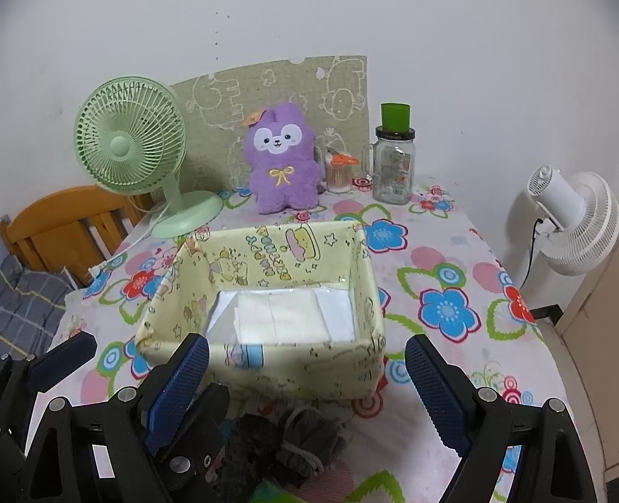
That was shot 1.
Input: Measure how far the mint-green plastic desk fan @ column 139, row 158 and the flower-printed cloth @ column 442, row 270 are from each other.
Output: Approximately 48.8 centimetres
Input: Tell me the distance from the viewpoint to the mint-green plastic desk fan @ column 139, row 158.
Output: Approximately 35.9 centimetres
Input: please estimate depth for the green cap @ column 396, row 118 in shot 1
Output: Approximately 41.2 centimetres
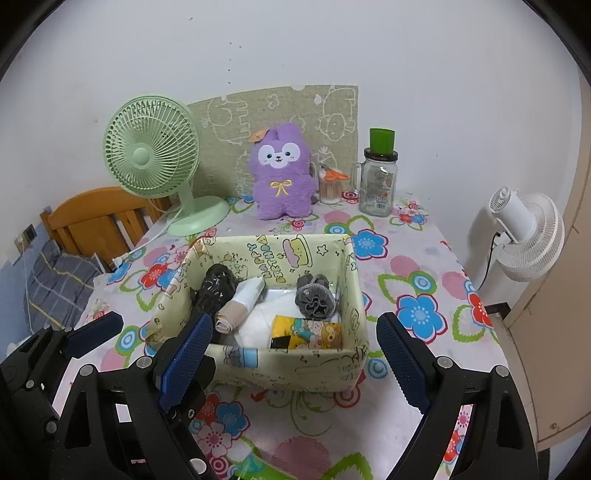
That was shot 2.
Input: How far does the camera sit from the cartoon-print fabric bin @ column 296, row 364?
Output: Approximately 15.2 centimetres
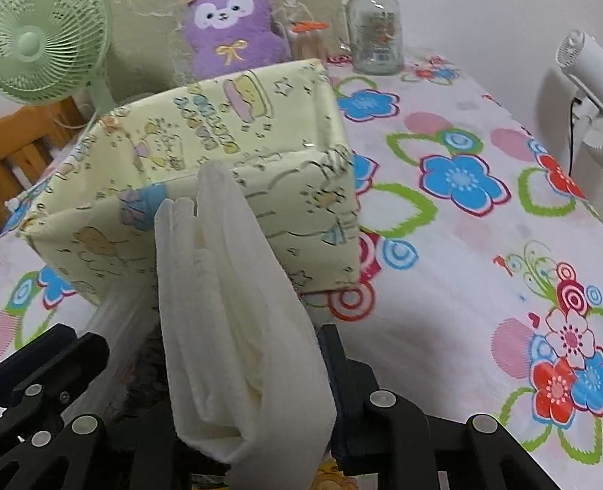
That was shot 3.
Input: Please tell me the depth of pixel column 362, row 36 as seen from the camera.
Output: Approximately 40.2 centimetres
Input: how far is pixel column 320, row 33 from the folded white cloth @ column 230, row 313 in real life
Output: Approximately 50.9 centimetres
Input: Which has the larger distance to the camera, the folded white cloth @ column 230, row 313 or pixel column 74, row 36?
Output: Pixel column 74, row 36
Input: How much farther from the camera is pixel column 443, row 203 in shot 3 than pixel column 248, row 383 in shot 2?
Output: 4.6 centimetres
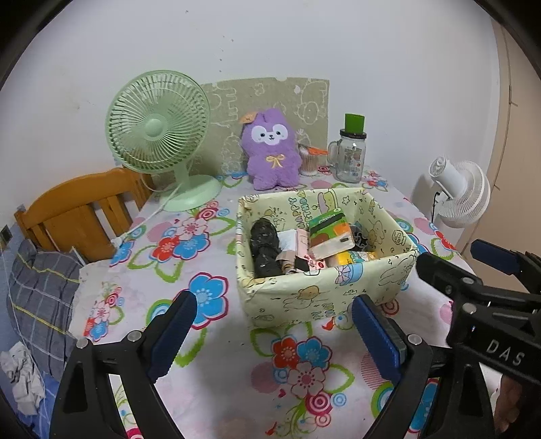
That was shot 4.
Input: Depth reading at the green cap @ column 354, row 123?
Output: Approximately 43.5 centimetres
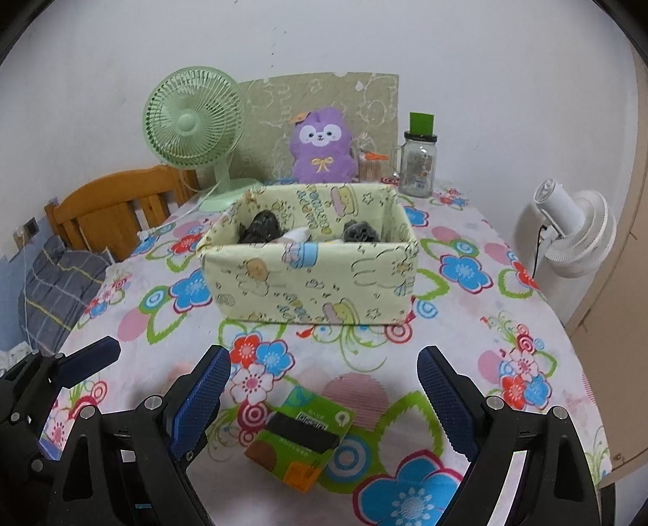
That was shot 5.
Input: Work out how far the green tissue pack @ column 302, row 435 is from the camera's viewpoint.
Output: Approximately 14.8 centimetres
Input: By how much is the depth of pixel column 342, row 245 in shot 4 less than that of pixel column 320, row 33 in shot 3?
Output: 21.0 centimetres
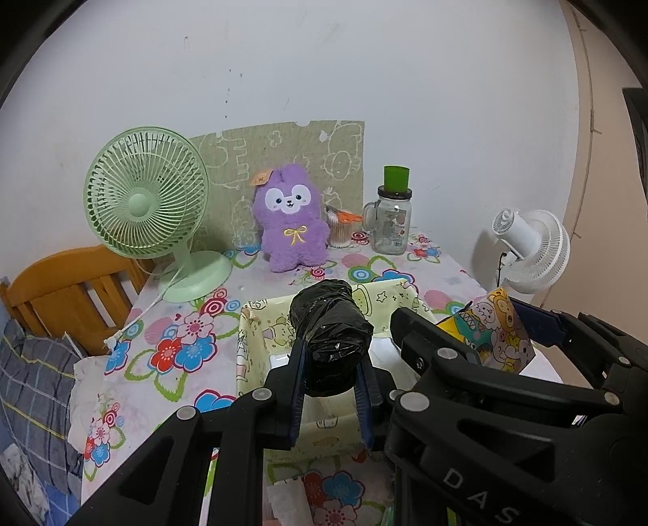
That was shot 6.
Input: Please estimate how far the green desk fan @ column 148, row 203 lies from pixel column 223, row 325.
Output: Approximately 22.4 centimetres
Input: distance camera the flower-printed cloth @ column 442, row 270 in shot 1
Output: Approximately 35.1 centimetres
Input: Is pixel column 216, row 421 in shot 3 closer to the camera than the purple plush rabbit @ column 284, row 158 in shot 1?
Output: Yes
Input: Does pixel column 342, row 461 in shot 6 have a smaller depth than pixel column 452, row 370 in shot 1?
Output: No
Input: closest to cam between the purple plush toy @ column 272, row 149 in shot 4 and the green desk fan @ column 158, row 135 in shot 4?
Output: The green desk fan
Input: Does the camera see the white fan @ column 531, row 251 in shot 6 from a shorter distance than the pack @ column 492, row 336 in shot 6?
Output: No
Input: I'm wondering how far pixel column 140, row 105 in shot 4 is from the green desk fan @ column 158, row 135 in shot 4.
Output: Approximately 7.3 centimetres
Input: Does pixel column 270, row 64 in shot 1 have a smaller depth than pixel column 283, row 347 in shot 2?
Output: No
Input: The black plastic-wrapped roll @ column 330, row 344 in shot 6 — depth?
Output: Approximately 10.2 centimetres
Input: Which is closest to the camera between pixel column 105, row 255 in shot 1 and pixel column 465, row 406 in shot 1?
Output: Pixel column 465, row 406 in shot 1
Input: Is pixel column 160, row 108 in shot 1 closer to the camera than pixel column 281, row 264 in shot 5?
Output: No
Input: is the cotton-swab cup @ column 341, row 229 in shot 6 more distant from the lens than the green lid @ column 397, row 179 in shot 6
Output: Yes
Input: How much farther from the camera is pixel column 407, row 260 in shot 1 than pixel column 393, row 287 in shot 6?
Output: 8.1 centimetres
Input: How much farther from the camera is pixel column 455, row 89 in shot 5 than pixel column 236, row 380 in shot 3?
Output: 42.1 centimetres
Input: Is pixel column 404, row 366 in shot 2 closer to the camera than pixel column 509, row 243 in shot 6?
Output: Yes
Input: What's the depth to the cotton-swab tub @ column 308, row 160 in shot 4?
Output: Approximately 53.8 centimetres
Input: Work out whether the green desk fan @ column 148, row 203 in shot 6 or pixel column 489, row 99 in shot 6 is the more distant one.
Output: Pixel column 489, row 99 in shot 6
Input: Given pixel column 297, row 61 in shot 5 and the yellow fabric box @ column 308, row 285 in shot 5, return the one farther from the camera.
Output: Pixel column 297, row 61 in shot 5
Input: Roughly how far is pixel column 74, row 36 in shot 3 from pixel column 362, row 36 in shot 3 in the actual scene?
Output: Approximately 38.8 centimetres
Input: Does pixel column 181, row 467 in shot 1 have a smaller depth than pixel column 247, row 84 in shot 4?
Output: Yes
